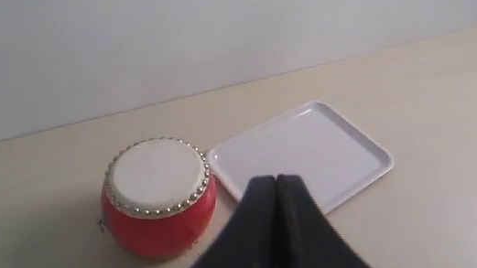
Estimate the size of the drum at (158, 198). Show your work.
Real size ≈ 14.5 cm
Endpoints: (158, 138), (158, 259)
Size in the image = 259 − 138 = 121 px
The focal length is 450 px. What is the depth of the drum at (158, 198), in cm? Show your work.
Depth = focal length × real size ÷ size in the image = 450 × 14.5 ÷ 121 = 53.9 cm
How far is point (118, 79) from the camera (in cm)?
72.6
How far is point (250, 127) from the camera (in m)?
0.769
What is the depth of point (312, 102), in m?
0.828
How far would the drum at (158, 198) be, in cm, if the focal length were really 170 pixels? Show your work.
Depth = focal length × real size ÷ size in the image = 170 × 14.5 ÷ 121 = 20.4 cm
